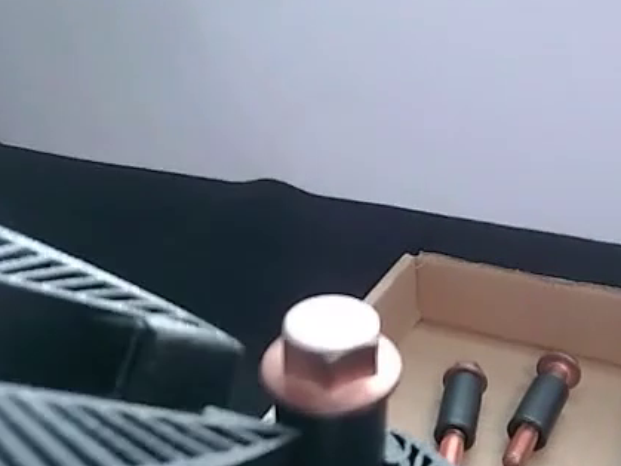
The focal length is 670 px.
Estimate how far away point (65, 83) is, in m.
0.559
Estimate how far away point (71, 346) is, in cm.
10.2
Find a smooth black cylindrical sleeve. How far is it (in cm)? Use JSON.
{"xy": [546, 398], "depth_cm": 29.1}
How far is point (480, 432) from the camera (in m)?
0.300
